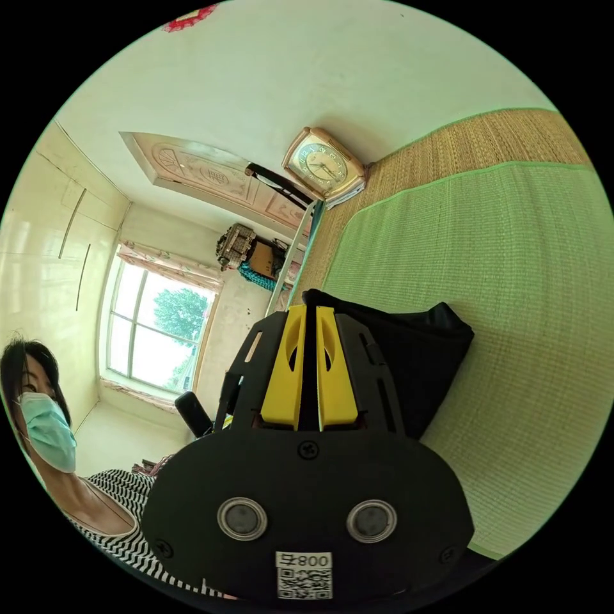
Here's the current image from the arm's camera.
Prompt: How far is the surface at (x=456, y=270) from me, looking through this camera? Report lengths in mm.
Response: 230 mm.

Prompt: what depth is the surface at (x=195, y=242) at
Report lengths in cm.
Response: 197.6 cm.

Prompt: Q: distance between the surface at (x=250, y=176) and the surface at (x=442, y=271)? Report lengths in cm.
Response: 118.9 cm.

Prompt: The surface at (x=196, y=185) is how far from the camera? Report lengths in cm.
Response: 113.2 cm.

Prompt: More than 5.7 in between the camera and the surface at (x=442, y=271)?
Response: Yes.

